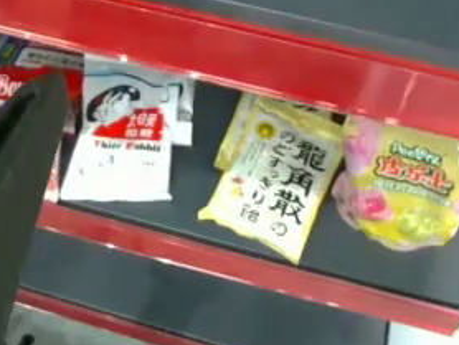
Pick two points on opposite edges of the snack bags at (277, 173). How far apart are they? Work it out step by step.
True span ≈ 14.5 cm
Endpoints: (220, 150), (326, 193)
Span in pixels = sqrt((326 - 220)^2 + (193 - 150)^2) = 114 px
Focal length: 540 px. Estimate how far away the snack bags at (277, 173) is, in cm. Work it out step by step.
Depth = focal length * true span / span in pixels = 540 * 14.5 / 114 = 68.7 cm
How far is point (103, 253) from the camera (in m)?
1.058
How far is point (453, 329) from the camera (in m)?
0.645
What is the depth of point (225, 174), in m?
0.679
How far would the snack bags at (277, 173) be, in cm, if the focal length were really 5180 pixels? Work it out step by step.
Depth = focal length * true span / span in pixels = 5180 * 14.5 / 114 = 658.9 cm
